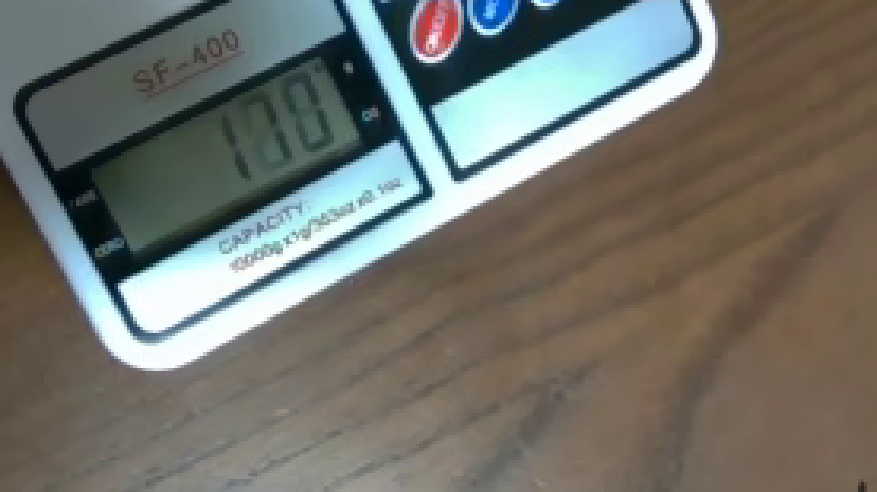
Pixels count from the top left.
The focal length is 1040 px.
The display: how long?
5.0 centimetres.
The display: how wide?
1.9 centimetres.
I'd like the distance from the camera to the display.
20.4 centimetres.
